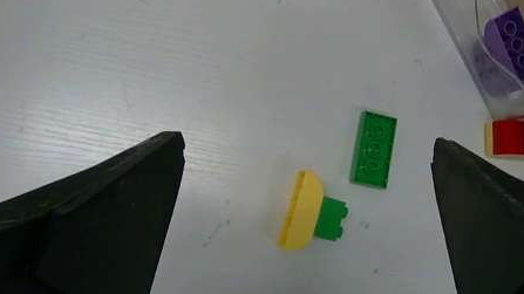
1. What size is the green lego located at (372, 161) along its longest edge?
6.2 cm
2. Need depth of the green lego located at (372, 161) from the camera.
40.0 cm
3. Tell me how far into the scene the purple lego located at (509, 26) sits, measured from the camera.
41.3 cm
